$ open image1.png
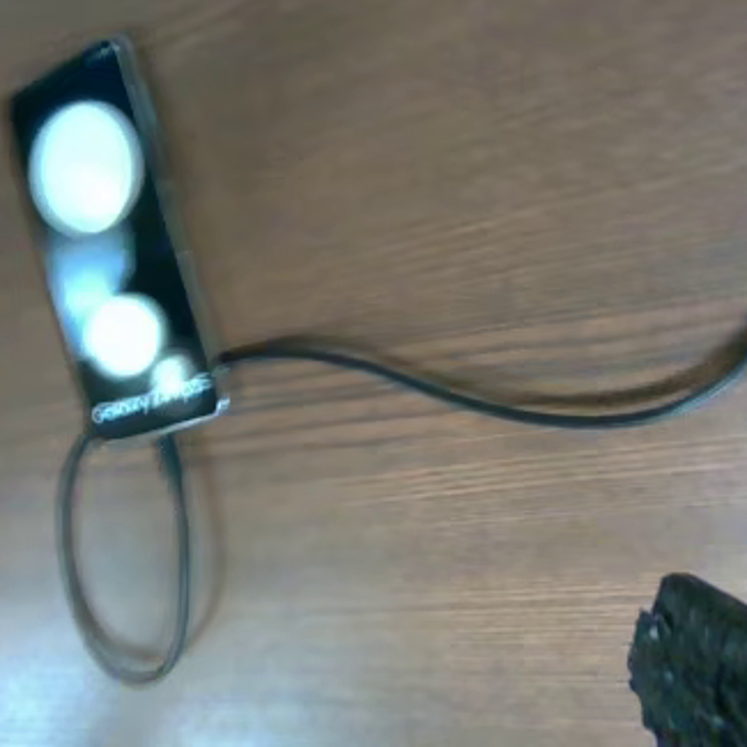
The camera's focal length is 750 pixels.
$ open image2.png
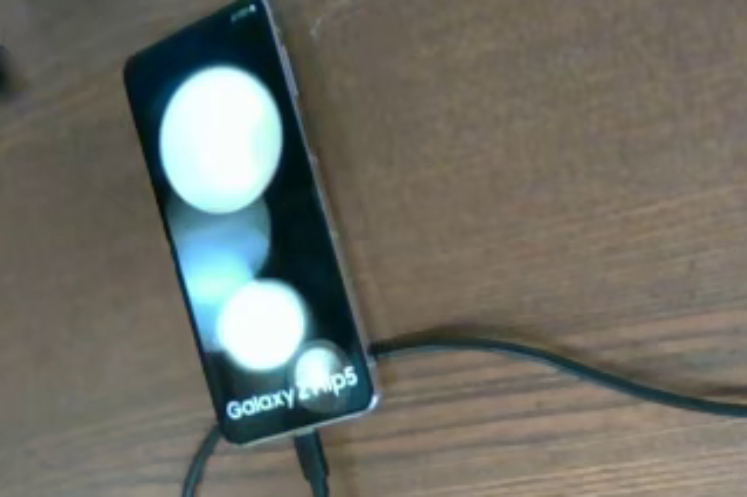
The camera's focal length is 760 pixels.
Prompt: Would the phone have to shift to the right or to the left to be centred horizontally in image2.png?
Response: right

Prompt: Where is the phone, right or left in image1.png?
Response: left

